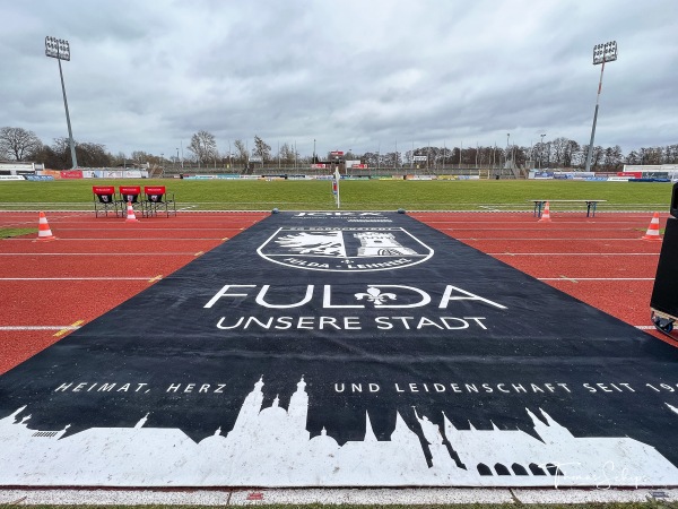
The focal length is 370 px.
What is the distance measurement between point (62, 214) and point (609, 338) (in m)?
20.9

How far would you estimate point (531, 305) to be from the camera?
5508 mm

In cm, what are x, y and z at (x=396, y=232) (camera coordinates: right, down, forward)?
(188, -73, 1234)

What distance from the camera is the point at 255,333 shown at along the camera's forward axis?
4.51m

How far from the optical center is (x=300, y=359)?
3879 mm

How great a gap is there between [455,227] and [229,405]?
11921 mm

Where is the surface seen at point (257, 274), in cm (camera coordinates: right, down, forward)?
(-158, 38, 720)

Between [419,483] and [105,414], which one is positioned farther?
[105,414]

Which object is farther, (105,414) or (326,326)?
(326,326)

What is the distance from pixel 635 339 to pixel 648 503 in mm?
2633

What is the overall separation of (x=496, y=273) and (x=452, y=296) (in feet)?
6.56

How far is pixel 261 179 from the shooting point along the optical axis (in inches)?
2997

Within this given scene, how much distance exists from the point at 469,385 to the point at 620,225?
568 inches

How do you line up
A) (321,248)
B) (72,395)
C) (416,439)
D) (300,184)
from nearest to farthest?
(416,439) → (72,395) → (321,248) → (300,184)

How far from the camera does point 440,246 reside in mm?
10094

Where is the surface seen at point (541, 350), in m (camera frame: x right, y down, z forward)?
(2.23, 1.05, 4.11)

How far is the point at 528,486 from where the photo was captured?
2.38 meters

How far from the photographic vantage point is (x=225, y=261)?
8305 millimetres

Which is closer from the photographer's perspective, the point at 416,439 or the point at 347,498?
the point at 347,498

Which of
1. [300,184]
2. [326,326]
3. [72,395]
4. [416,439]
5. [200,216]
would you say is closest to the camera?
[416,439]

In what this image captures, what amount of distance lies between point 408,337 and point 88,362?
342 cm

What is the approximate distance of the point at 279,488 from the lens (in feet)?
7.75

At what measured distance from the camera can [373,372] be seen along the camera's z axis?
362 cm
